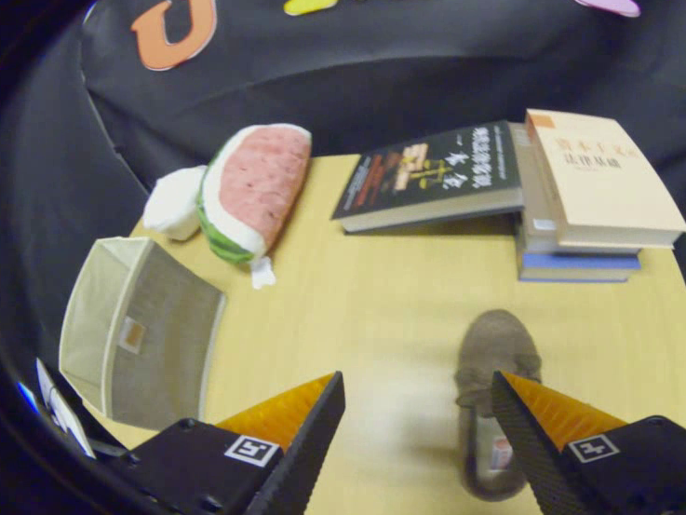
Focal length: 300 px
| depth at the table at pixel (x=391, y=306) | 14 in |
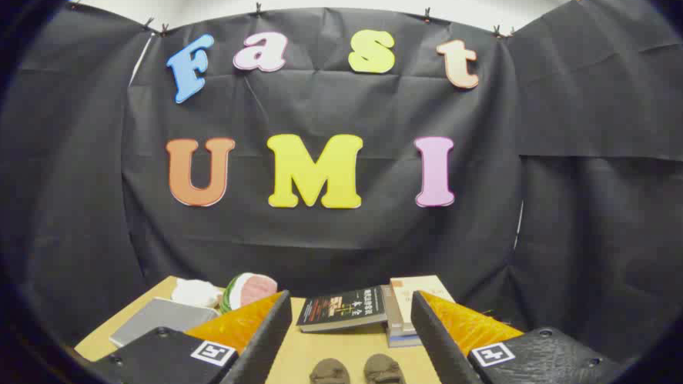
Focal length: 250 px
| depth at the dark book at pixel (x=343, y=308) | 26 in |
